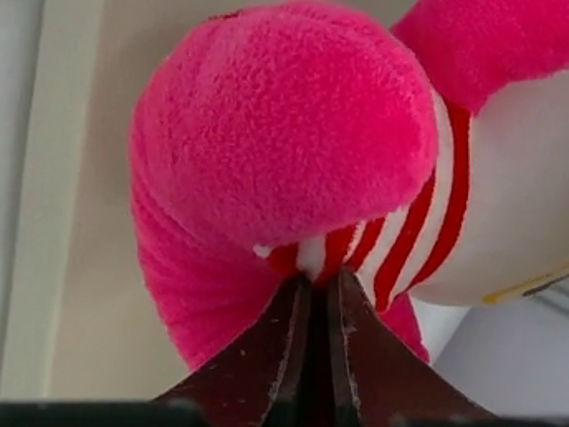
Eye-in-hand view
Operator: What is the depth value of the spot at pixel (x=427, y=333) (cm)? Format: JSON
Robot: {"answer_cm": 60.4}
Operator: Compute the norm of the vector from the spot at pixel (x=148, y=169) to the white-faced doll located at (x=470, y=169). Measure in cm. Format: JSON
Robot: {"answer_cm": 7.7}
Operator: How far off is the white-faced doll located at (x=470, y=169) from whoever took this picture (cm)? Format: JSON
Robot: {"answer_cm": 15.7}
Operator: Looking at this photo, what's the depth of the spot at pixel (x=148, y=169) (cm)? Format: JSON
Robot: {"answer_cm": 13.7}
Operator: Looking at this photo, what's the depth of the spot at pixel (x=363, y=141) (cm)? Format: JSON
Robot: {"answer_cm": 11.6}
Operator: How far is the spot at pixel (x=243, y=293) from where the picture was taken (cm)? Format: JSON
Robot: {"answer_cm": 13.8}
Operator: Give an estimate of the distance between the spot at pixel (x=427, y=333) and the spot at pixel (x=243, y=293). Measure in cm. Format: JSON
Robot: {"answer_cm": 49.7}
